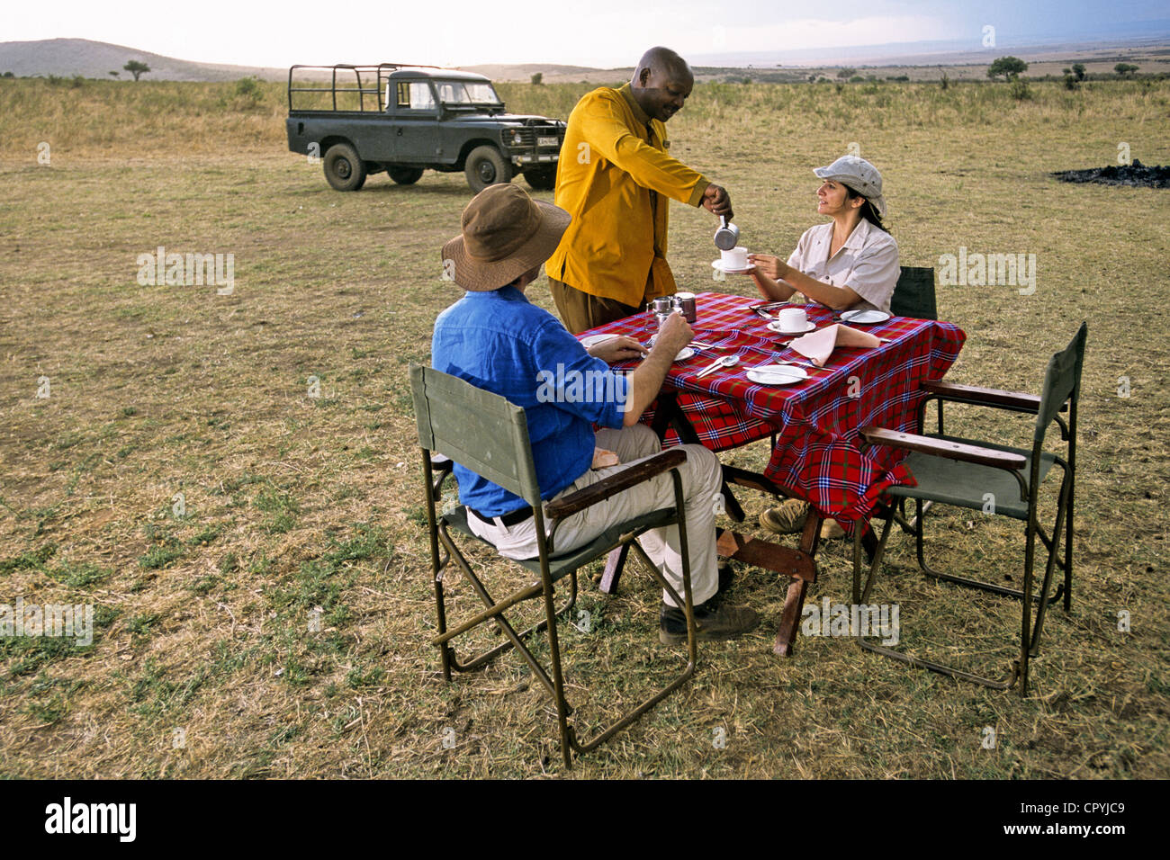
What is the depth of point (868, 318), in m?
3.244
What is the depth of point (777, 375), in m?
2.652
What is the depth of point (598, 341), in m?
3.051
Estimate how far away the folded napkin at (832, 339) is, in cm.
286.7
